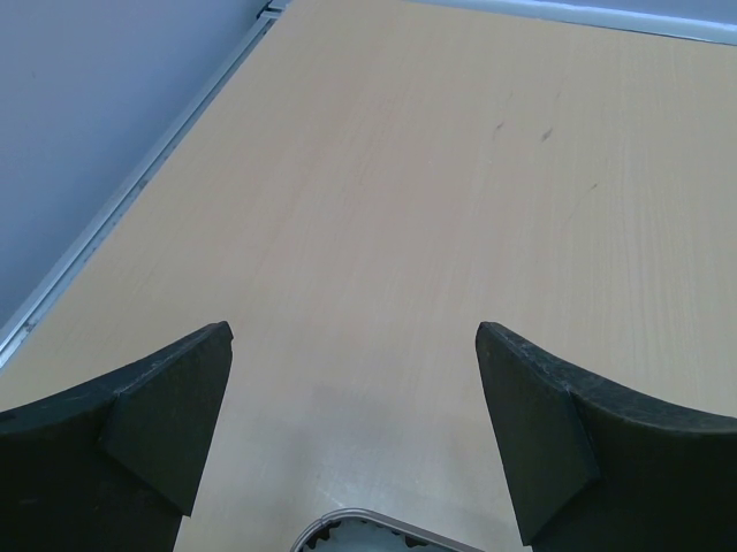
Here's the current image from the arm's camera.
what depth is the surface at x=302, y=444 at
Give it in cm. Tell me briefly.
Looks like 20.8cm.

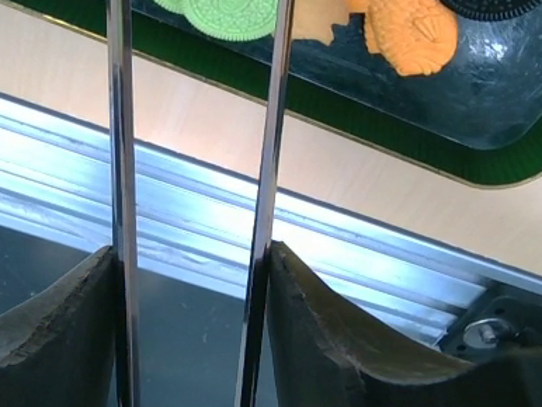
what depth is the surface at x=70, y=247 at
Give it in cm. Tell me briefly.
Looks like 33.2cm.

